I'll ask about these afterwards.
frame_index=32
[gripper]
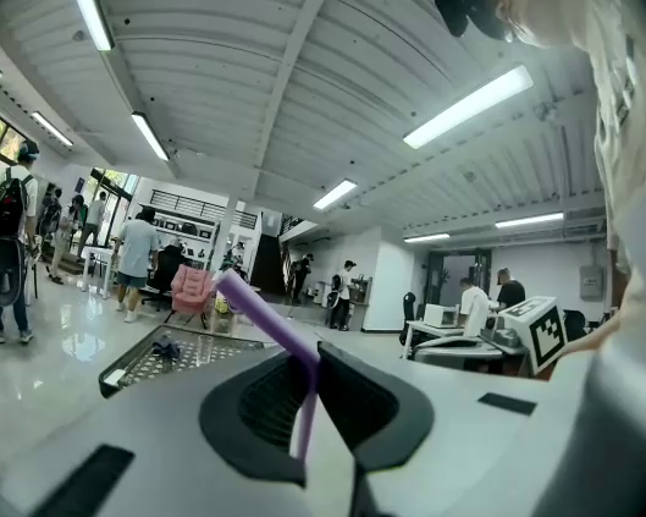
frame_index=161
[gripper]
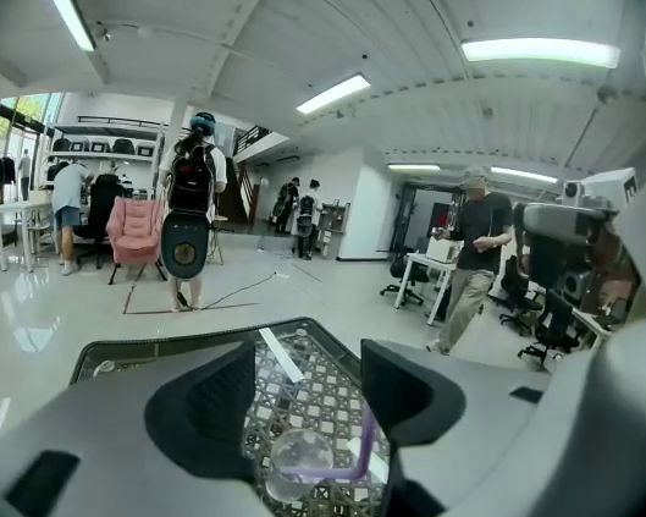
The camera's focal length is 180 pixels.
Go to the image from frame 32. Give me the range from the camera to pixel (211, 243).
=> Depth: 3.51m.
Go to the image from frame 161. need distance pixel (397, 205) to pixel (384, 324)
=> Just about 4.33m.
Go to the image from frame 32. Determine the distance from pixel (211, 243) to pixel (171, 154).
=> Somewhere around 2.02m.
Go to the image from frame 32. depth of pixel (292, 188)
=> It's 3.71m away.
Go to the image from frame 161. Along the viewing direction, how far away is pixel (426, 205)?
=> 5.19m or so.
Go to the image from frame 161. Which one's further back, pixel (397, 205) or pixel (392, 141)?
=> That's pixel (397, 205).
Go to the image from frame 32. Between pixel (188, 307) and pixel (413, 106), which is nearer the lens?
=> Should be pixel (413, 106).
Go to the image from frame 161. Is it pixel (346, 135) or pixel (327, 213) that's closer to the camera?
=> Should be pixel (346, 135).
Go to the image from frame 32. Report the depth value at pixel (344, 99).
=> It's roughly 1.51m from the lens.
